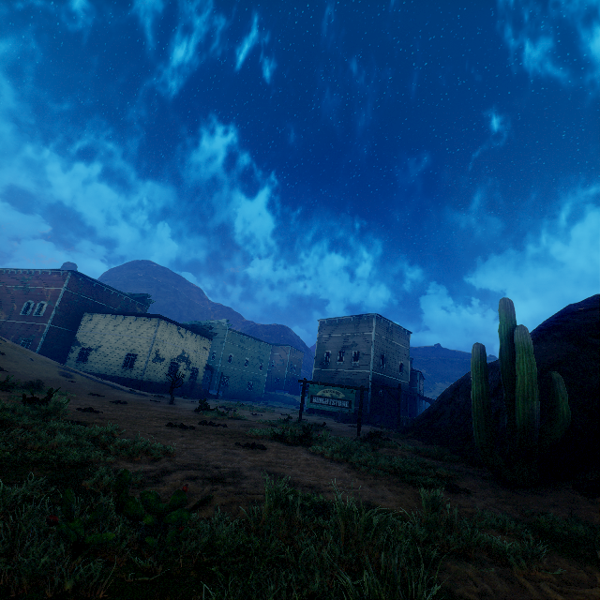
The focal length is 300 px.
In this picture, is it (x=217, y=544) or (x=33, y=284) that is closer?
(x=217, y=544)

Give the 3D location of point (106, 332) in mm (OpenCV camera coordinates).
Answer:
(-20247, 3383, 31375)

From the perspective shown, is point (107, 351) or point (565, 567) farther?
point (107, 351)

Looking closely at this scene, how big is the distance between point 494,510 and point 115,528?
16.7ft

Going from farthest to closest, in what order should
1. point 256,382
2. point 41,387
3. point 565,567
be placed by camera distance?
point 256,382
point 41,387
point 565,567

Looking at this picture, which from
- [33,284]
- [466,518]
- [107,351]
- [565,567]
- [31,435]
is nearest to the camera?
[565,567]

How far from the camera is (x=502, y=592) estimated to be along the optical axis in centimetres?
229

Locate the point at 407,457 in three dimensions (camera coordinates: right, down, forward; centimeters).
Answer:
(280, 412, 782)

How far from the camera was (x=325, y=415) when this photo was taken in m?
30.7

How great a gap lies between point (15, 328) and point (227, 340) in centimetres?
2680

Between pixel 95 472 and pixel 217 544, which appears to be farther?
pixel 95 472

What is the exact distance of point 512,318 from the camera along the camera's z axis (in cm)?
706

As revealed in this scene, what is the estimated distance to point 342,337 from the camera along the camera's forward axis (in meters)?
34.4

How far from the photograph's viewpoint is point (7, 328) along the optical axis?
3231cm

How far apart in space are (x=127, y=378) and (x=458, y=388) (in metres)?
28.2

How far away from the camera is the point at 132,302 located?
40906 millimetres

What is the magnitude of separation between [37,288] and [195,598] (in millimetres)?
42660

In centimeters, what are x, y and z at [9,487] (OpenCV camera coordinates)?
(-252, 163, 261)

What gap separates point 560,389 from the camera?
635 centimetres

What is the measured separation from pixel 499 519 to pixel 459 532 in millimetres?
1135

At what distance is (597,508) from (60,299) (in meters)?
40.8

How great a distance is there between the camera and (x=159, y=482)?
3598 millimetres

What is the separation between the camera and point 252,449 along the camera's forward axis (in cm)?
668
